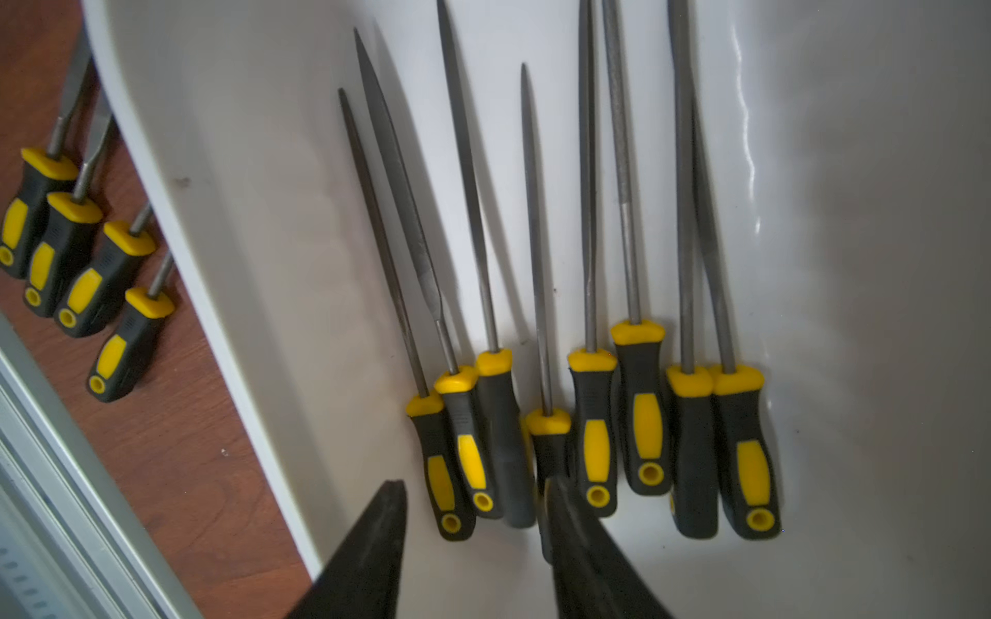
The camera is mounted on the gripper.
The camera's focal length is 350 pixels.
The straight-line distance between the gripper tips and the handle seen at 748,486 is 10 cm.
